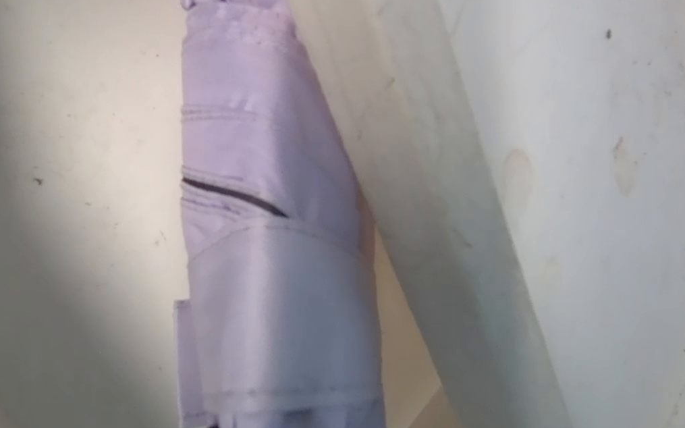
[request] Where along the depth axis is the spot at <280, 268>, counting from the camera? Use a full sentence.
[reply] In camera coordinates, the spot at <280, 268> has a depth of 0.077m.
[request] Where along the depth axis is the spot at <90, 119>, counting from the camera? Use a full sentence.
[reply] In camera coordinates, the spot at <90, 119> has a depth of 0.122m.
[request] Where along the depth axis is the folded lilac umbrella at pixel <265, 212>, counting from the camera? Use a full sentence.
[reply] In camera coordinates, the folded lilac umbrella at pixel <265, 212> has a depth of 0.078m.
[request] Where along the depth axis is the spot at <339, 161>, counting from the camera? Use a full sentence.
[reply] In camera coordinates, the spot at <339, 161> has a depth of 0.091m.
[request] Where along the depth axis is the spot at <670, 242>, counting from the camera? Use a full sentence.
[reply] In camera coordinates, the spot at <670, 242> has a depth of 0.209m.
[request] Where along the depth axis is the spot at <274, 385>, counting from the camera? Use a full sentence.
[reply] In camera coordinates, the spot at <274, 385> has a depth of 0.071m.
